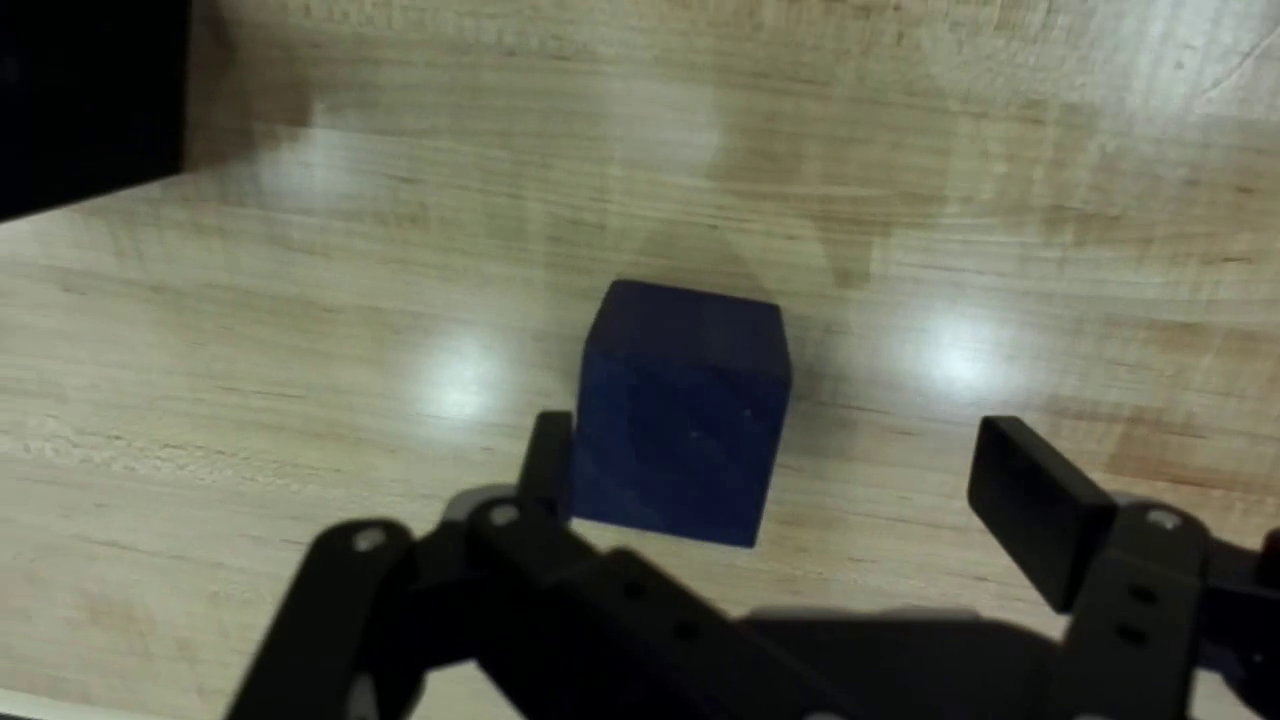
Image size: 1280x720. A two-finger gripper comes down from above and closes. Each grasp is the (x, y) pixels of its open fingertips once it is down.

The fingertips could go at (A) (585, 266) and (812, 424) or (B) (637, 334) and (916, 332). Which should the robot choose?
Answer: A

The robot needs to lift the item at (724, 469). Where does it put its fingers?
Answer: [[569, 381], [812, 413]]

